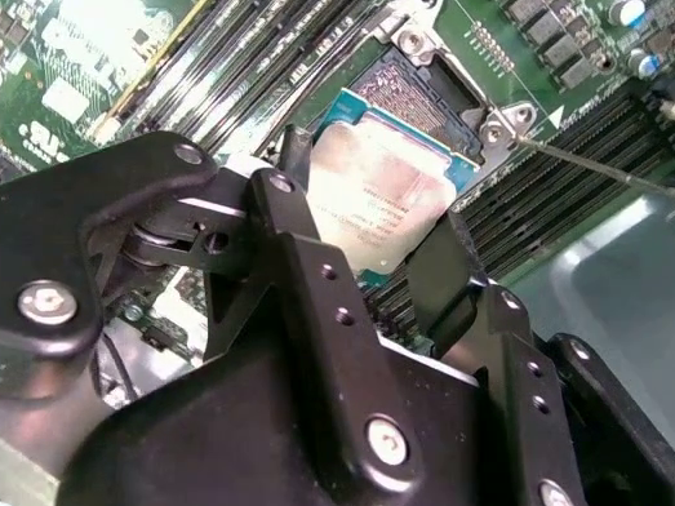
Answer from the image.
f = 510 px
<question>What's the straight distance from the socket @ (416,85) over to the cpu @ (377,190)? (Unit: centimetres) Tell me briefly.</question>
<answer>Just about 5.6 cm.</answer>
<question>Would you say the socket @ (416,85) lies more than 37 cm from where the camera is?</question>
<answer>no</answer>
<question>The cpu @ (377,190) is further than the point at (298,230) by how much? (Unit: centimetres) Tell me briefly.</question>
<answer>4.6 cm behind.</answer>
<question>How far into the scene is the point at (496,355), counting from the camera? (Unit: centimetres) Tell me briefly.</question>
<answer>Approximately 10.0 cm.</answer>
